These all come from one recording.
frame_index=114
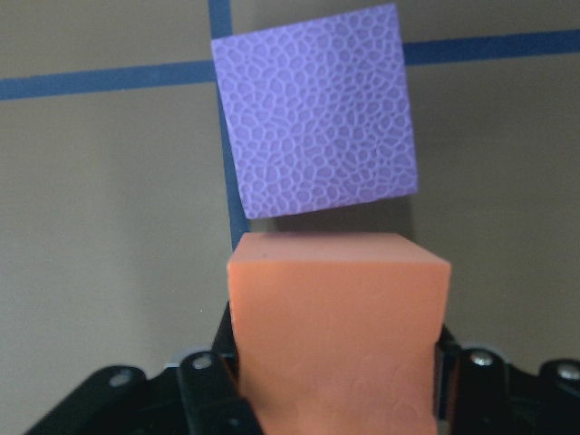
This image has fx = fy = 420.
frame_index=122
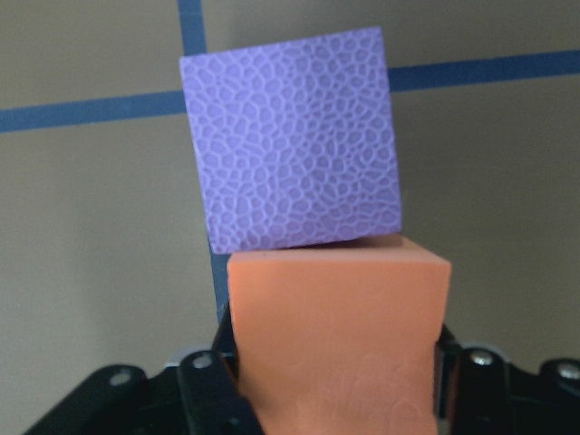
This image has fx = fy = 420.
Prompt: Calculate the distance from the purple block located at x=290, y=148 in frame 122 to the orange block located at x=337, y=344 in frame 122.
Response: 5.6 cm

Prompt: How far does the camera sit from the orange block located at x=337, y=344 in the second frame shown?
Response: 11.9 cm

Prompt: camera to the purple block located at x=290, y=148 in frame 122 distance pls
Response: 11.8 cm

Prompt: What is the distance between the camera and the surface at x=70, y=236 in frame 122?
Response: 19.8 cm

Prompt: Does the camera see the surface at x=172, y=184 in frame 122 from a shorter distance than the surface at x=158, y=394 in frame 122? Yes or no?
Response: no

